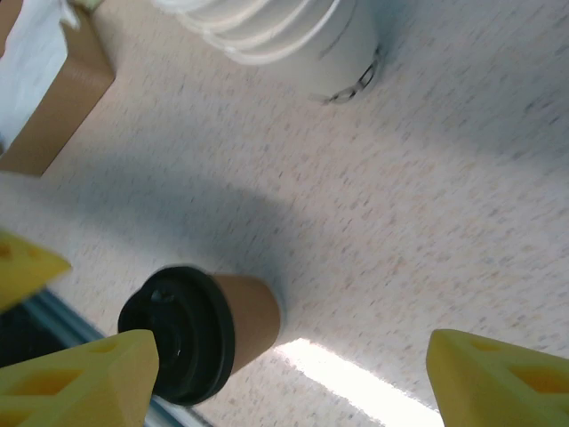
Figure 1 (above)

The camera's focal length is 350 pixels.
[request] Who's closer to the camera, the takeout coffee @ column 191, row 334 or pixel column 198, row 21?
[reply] Pixel column 198, row 21.
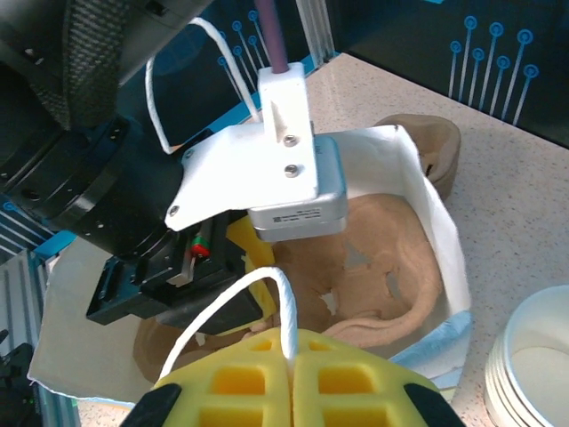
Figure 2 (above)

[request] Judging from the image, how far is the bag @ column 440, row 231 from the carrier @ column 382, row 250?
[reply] Approx. 88 millimeters.
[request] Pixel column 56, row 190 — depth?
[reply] Approx. 134 millimeters.
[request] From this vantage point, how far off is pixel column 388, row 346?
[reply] Approx. 182 millimeters.
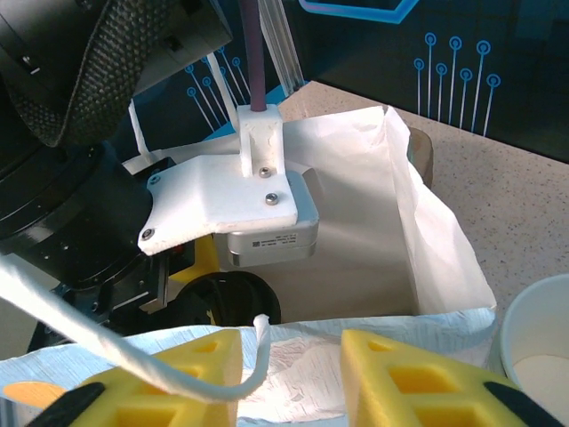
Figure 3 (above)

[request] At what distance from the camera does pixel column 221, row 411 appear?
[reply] Approx. 69 millimeters.
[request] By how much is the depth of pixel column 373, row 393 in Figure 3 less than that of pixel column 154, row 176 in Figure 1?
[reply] 320 millimeters.
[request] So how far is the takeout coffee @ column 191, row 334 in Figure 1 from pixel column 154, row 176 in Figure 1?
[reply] Approx. 231 millimeters.
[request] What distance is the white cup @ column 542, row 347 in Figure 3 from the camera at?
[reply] Approx. 221 millimeters.
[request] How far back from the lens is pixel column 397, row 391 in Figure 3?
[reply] Approx. 60 millimeters.
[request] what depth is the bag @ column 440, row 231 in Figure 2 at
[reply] Approx. 165 millimeters.
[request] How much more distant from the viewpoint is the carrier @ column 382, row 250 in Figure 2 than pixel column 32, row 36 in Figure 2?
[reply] Approx. 156 millimeters.
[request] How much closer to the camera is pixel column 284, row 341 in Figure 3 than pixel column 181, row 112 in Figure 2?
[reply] 570 millimeters.
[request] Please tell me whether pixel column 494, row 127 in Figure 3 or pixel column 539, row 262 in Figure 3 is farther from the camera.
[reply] Pixel column 494, row 127 in Figure 3.
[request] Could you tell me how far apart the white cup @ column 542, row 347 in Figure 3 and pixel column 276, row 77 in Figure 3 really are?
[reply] Approx. 697 millimeters.
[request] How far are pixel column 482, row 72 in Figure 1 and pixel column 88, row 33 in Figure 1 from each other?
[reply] Approx. 459 millimeters.
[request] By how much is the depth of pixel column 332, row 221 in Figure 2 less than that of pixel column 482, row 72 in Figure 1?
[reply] 83 millimeters.
